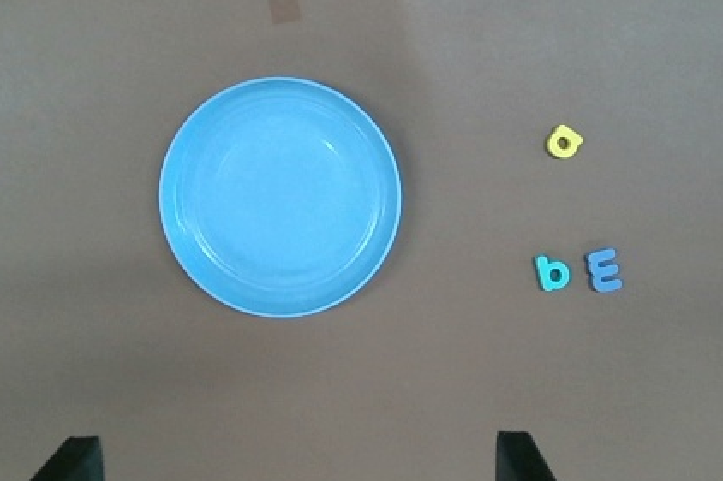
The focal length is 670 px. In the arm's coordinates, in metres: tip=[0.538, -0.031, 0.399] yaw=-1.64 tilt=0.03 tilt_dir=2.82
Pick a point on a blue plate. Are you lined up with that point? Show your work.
Blue plate: at (280, 175)
Where the gripper would land: (337, 212)
Offset right in the picture ≈ -0.047 m
Offset up in the picture ≈ 0.032 m
Picture right, in the arm's axes = (cos(yaw), sin(yaw)) = (cos(-1.64), sin(-1.64)) = (-0.069, -0.998)
Picture up, in the arm's axes = (-sin(yaw), cos(yaw)) = (0.998, -0.069)
Move = offset right * picture right + offset up * picture up = -0.047 * (-0.069, -0.998) + 0.032 * (0.998, -0.069) = (0.035, 0.045) m
Goal = tip + move = (0.538, -0.031) + (0.035, 0.045) = (0.573, 0.014) m
Length of the move = sqrt(0.035^2 + 0.045^2) = 0.057 m
Lined up (within 0.02 m)? 0.057 >= 0.02, so no
